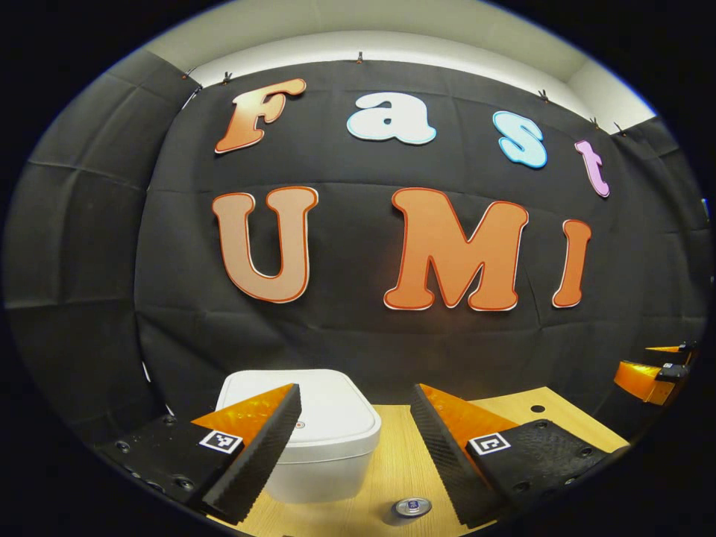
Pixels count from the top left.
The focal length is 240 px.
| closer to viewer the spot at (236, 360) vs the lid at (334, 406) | lid at (334, 406) |
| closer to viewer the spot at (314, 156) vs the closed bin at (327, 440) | closed bin at (327, 440) |
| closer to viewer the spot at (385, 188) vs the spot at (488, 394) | spot at (385, 188) |
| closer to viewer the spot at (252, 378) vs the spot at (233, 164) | spot at (252, 378) |
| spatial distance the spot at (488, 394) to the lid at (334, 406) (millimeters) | 637 |
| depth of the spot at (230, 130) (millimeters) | 547 |
